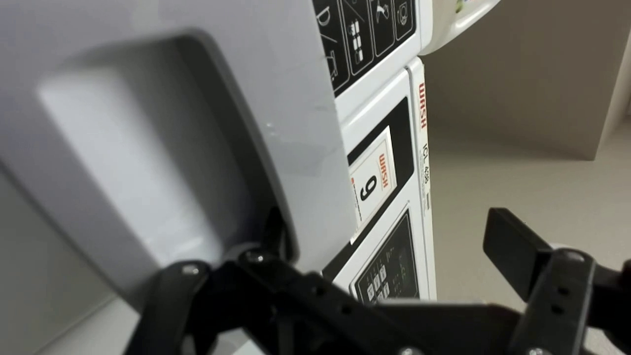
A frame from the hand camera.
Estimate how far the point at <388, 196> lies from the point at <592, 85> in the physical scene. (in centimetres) It comes to 118.3 centimetres.
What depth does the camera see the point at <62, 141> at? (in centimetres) Somewhere near 9.6 centimetres.
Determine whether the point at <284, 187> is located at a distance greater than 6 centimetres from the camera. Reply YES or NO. YES
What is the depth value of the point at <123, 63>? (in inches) Maybe 4.2 inches.
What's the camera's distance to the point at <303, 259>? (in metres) 0.155 metres, roughly.
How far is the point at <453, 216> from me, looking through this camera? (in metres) Around 1.292 metres.
